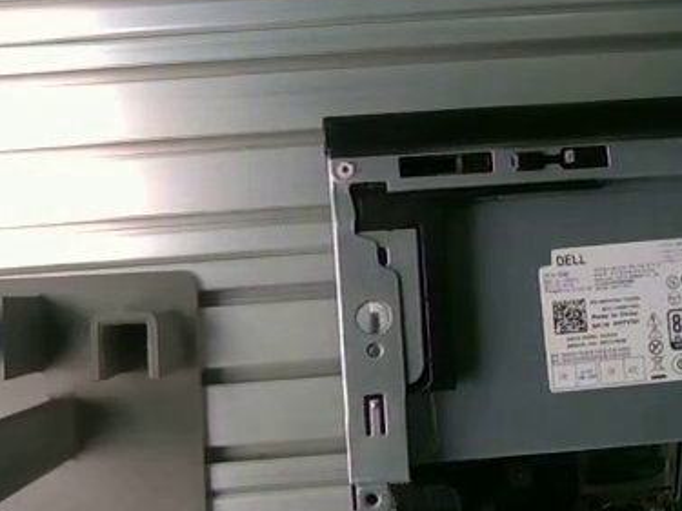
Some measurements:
Which has the larger depth value, the spot at pixel [508, 270] or the spot at pixel [288, 104]?
spot at pixel [288, 104]
Between the spot at pixel [179, 353] and the spot at pixel [586, 186], what's closest to the camera?
spot at pixel [586, 186]
Let me check the distance from the spot at pixel [355, 11] to the spot at pixel [179, 353]. I need it in centimetres. Digits only.
19.8
Please report the distance between the lens and the spot at pixel [66, 393]. I need it in centimetres. Digits only.
36.8
How far apart, point to point, are the spot at pixel [100, 504] and the spot at pixel [288, 104] (centimetres)? Digits only.
22.4
Estimate the true distance between the spot at pixel [508, 270] and the spot at pixel [586, 186]. I need it in centimetres. Digits only.
3.4
